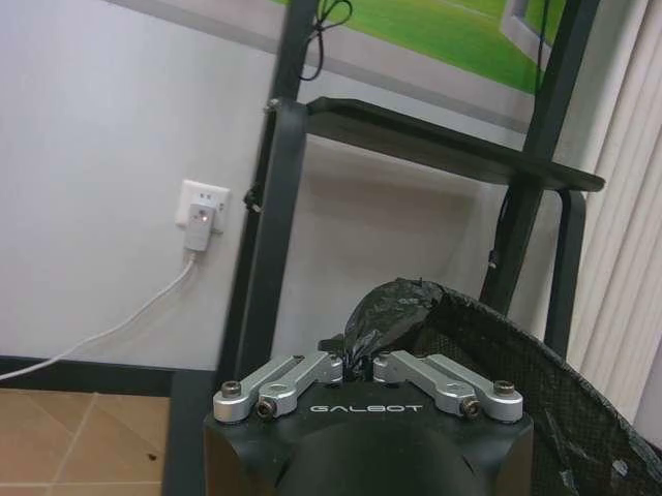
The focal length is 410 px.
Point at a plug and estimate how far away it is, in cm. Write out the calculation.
Location: (201, 214)
Edge pixels: (195, 250), (202, 204)
Size in the image = sqrt((202 - 195)**2 + (250 - 204)**2) = 47 px
Actual size ~ 8.5 cm
Depth = focal length * actual size / size in the image = 410 * 8.5 / 47 = 74.1 cm
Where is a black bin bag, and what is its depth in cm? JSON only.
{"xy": [590, 454], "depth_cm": 26.3}
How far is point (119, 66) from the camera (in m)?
0.681
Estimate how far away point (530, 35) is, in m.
0.871
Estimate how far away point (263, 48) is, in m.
0.735
